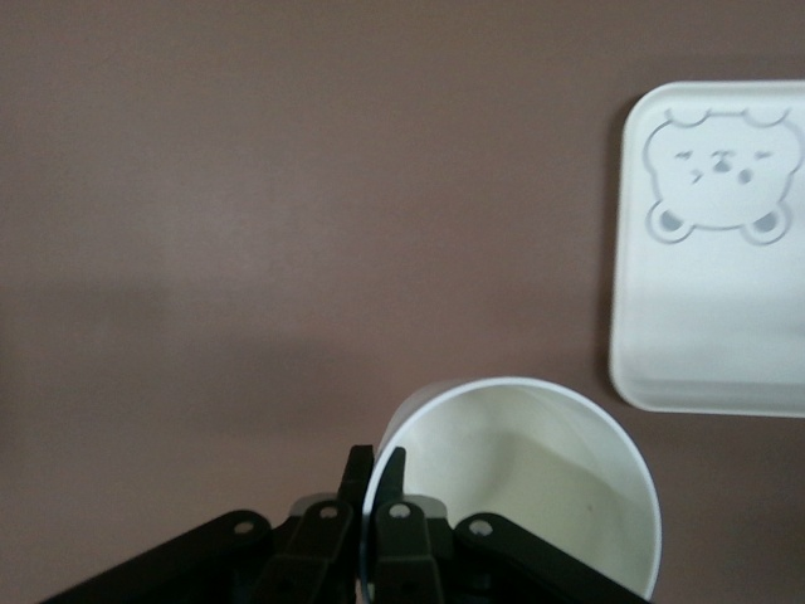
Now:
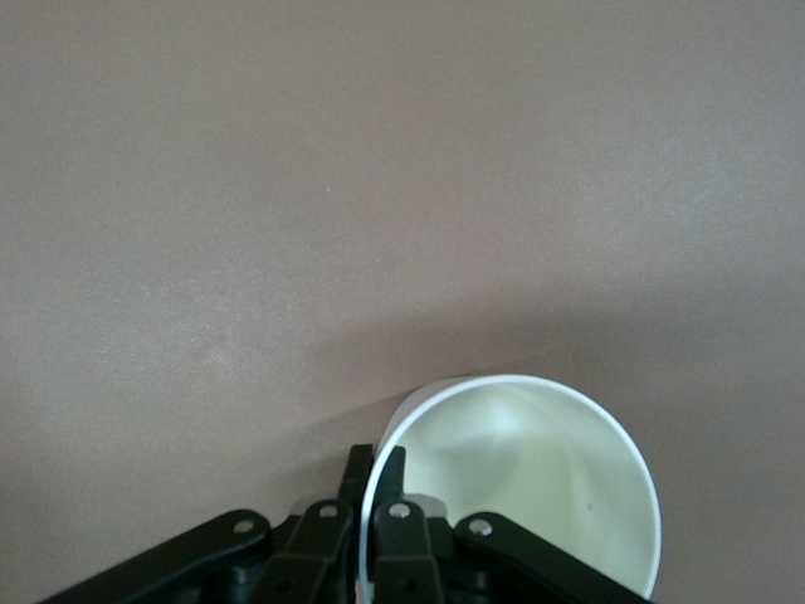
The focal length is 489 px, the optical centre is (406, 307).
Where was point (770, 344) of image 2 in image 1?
[371, 417]
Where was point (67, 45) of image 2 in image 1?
[54, 147]
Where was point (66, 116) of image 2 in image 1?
[46, 185]
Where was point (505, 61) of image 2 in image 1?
[274, 219]
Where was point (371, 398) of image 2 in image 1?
[161, 374]
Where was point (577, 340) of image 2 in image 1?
[269, 381]
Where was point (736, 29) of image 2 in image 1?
[412, 237]
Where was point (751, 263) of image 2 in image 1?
[376, 372]
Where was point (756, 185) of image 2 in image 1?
[393, 330]
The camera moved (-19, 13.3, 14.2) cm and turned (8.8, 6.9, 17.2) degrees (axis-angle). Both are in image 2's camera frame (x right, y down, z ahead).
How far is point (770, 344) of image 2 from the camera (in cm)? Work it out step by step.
Match in image 1: (371, 417)
Lens distortion: small
With the camera's turn undone = (371, 417) rotated by (-8.8, -6.9, -17.2) degrees = (357, 515)
Shift in x = 357 - 770 = -413 px
Pixels from centre = 357 - 406 = -49 px
Depth = (focal length * move right - pixels from centre * move ahead) / shift = (489 * (-19) - (-49) * 14.2) / (-413) = (-9291 - (-695.8)) / (-413) = -8595.2 / (-413) = 20.8 cm
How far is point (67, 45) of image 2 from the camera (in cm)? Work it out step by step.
Match in image 1: (54, 147)
Lens distortion: small
With the camera's turn undone = (54, 147) rotated by (-8.8, -6.9, -17.2) degrees = (-58, 341)
Shift in y = 341 - 45 = 296 px
Pixels from centre = 341 - 307 = 34 px
Depth = (focal length * move down - pixels from centre * move ahead) / shift = (489 * 13.3 - 34 * 14.2) / 296 = (6503.7 - 482.8) / 296 = 6020.9 / 296 = 20.3 cm
